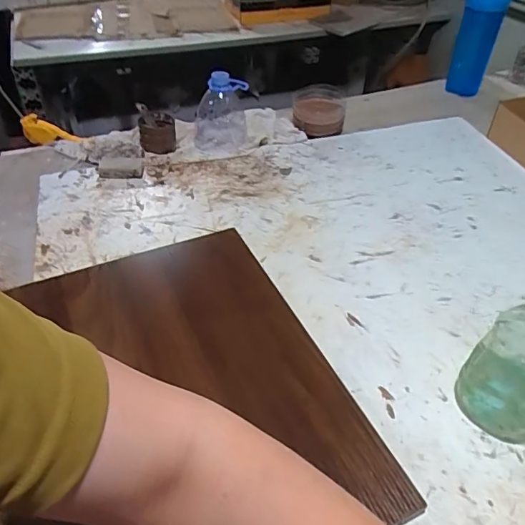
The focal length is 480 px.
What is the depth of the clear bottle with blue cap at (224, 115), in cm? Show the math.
Opposite edges: (223, 71), (220, 151)
True span ≈ 14.5 cm
Apparent span = √((223 − 220)² + (151 − 71)²) = 80 px
Distance from the camera = focal length × true span ÷ apparent span = 480 × 14.5 ÷ 80 = 87.0 cm
